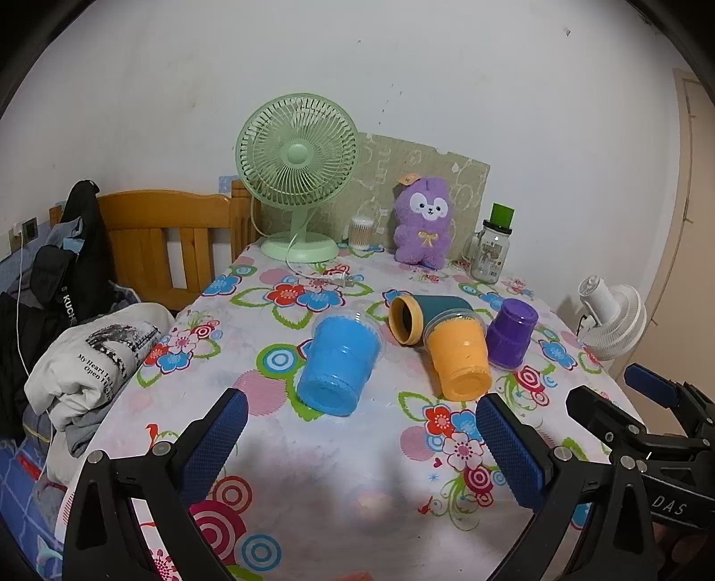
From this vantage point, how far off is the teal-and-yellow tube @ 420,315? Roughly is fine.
32 centimetres

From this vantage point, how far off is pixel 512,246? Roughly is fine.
70 centimetres

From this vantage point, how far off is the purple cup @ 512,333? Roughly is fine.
30 centimetres

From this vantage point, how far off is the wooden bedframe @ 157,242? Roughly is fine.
61 centimetres

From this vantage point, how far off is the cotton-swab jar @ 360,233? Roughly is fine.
63 centimetres

